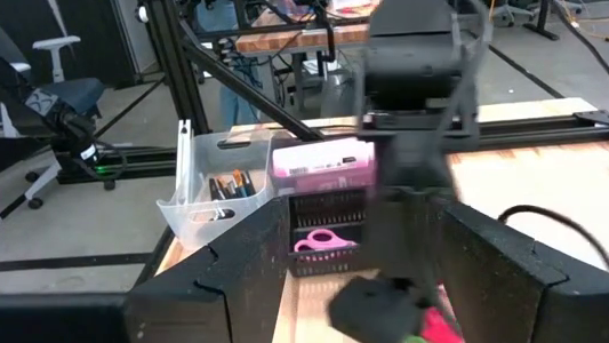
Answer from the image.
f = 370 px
[request] the black slatted basket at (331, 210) less than 0.3 m from the end effector fingertips
Answer in JSON.
[reply] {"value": false}
